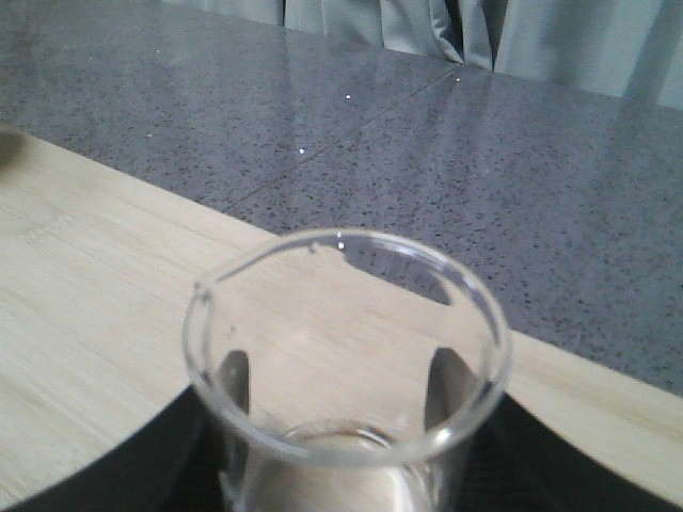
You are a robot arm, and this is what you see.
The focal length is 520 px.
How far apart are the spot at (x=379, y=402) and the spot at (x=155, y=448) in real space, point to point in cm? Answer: Roughly 7.3 centimetres
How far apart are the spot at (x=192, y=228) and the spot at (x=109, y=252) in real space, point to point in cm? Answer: Roughly 3.0 centimetres
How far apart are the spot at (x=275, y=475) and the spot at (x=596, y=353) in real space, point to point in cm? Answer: Roughly 14.4 centimetres
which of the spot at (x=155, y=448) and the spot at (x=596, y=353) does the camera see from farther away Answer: The spot at (x=596, y=353)
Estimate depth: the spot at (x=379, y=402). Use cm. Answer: Roughly 13.9 centimetres
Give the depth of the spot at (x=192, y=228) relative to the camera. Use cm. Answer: Roughly 20.3 centimetres
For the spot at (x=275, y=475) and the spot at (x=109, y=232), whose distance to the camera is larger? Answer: The spot at (x=109, y=232)
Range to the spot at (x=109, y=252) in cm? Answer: Roughly 18.9 centimetres
